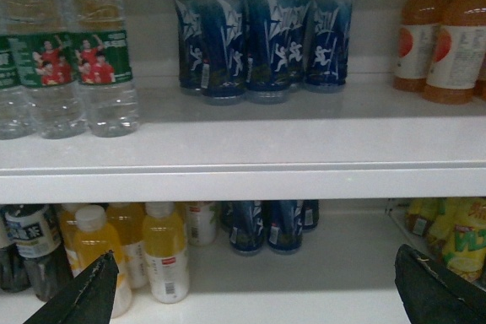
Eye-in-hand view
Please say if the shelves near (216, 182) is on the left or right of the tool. left
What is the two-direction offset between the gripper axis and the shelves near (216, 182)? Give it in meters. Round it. left 0.01 m, then down 0.09 m
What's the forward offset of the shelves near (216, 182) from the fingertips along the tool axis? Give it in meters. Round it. 0.22 m
